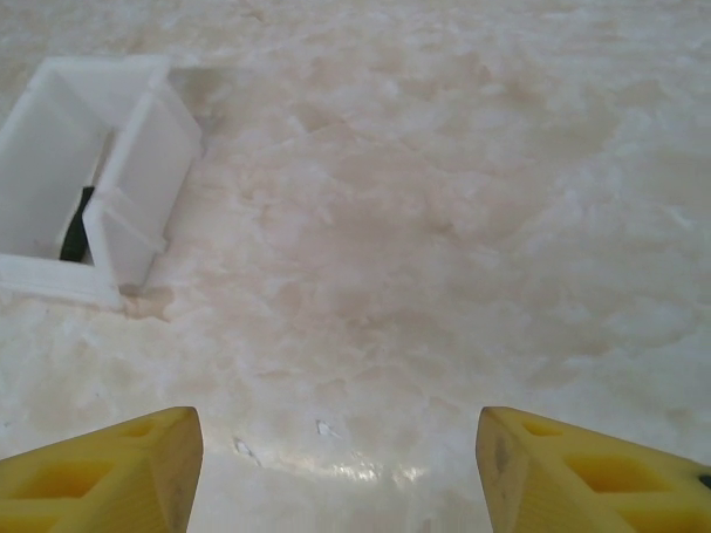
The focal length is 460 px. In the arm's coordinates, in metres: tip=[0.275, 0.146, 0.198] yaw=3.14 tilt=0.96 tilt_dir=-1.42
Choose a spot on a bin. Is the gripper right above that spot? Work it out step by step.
Bin: at (80, 176)
Where the gripper would land: (409, 475)
Gap right in the picture ≈ -0.264 m
Gap up in the picture ≈ 0.239 m
Picture right, in the arm's axes = (cos(yaw), sin(yaw)) = (cos(3.14), sin(3.14)) = (-1.000, 0.002)
Picture up, in the arm's axes = (-sin(yaw), cos(yaw)) = (-0.002, -1.000)
Move = gap right × picture right + gap up × picture up = -0.264 × (-1.000, 0.002) + 0.239 × (-0.002, -1.000) = (0.264, -0.240) m
Goal = tip + move = (0.275, 0.146) + (0.264, -0.240) = (0.539, -0.094) m
Distance to move = √(0.264² + (-0.240)²) = 0.357 m
Lined up (within 0.02 m)? 0.357 ≥ 0.02, so no
